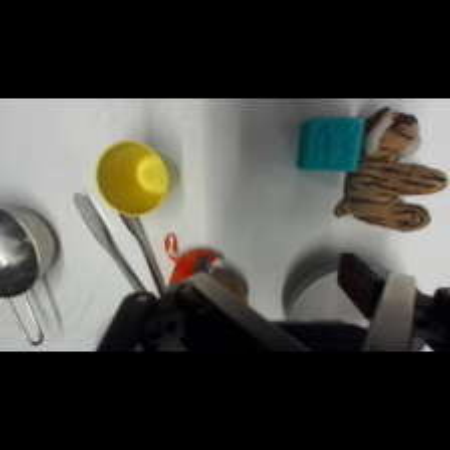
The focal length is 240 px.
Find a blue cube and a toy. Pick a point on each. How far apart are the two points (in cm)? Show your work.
Blue cube: at (326, 143), depth ~ 26.2 cm
Toy: at (372, 193), depth ~ 26.8 cm
Offset across the image ~ 7.6 cm
Depth offset = 26.8 - 26.2 = 0.6 cm
Total distance = sqrt(offset across the image**2 + depth offset**2) = sqrt(7.6**2 + 0.6**2) = 7.6 cm
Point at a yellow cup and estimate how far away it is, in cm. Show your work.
Pixel: (131, 177)
Opposite edges: (101, 157), (163, 198)
Apparent size = sqrt((163 - 101)**2 + (198 - 157)**2) = 74 px
True size ~ 8.9 cm
Depth = focal length * true size / apparent size = 240 * 8.9 / 74 = 28.9 cm
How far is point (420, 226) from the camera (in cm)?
25.1
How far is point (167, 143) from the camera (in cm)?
31.6
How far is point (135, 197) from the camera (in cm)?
30.2
